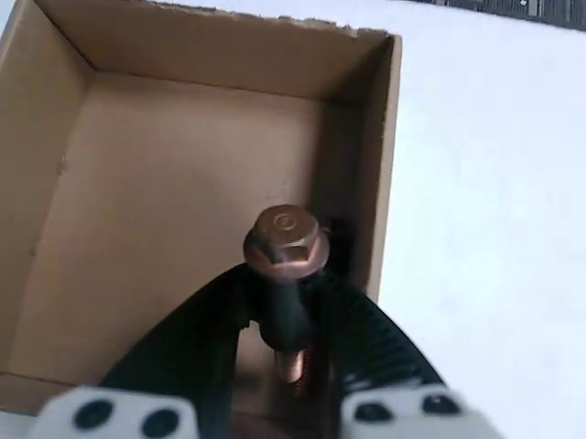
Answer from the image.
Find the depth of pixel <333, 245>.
It's about 174 mm away.
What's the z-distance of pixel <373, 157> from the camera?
It's about 163 mm away.
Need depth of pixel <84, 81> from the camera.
Approximately 205 mm.
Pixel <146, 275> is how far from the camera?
About 188 mm from the camera.
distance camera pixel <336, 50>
Maybe 170 mm.
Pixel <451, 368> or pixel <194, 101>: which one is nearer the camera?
Pixel <451, 368> is closer.
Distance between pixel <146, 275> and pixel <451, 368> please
That's roughly 141 mm.
